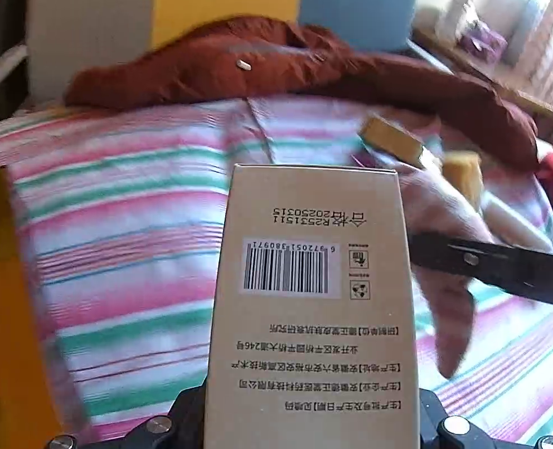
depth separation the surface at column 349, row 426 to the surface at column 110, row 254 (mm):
168
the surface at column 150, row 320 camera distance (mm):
206
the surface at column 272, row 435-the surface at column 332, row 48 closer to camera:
surface at column 272, row 435
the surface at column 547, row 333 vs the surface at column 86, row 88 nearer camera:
surface at column 547, row 333
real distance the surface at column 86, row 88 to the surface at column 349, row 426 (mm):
448
